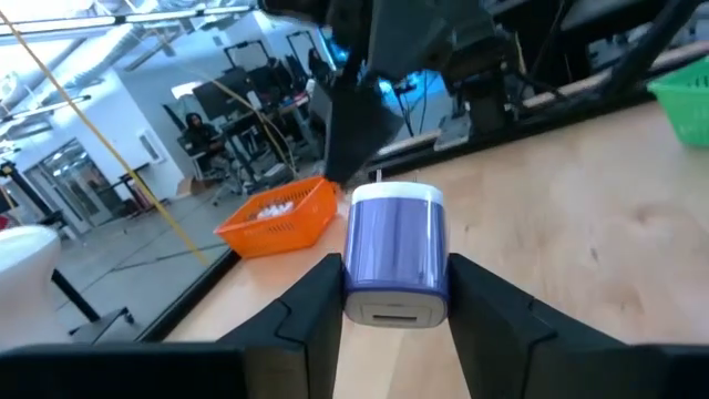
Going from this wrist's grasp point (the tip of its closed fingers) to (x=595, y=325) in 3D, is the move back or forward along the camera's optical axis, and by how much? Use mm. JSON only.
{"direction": "forward", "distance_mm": 86}

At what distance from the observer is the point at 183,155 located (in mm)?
4851

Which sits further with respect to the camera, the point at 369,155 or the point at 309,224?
the point at 309,224

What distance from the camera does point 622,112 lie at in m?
0.41

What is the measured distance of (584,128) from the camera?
414 mm

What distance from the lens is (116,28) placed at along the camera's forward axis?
419.1cm

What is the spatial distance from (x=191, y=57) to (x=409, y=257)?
5295mm

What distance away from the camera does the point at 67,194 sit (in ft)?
14.97

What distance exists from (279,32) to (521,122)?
4874mm

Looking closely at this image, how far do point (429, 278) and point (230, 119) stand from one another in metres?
4.58

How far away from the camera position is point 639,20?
2.125 feet

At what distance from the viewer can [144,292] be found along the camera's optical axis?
3.02m

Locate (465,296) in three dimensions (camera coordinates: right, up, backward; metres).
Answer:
(0.026, -0.022, -0.085)

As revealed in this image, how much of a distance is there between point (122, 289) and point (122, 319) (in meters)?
0.72

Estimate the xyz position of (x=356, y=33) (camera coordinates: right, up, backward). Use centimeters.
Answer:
(-0.1, 9.7, -20.6)

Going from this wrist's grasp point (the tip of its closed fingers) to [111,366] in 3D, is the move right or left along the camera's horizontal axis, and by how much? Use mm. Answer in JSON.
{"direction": "left", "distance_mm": 35}

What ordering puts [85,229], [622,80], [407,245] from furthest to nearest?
[85,229]
[622,80]
[407,245]

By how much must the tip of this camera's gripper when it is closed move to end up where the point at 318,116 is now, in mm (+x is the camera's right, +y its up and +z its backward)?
(-35, 75, -124)

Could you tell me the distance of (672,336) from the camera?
173mm

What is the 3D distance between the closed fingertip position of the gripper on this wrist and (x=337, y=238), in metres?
0.33

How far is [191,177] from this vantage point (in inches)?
195.74

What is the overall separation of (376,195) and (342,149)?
86mm

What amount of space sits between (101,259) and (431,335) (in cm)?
512.6

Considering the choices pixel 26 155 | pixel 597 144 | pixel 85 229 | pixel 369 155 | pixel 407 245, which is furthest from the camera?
pixel 85 229

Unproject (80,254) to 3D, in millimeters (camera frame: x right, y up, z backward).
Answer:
(-3584, -666, -4591)

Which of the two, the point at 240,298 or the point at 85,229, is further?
the point at 85,229

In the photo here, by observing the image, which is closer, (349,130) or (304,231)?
(349,130)
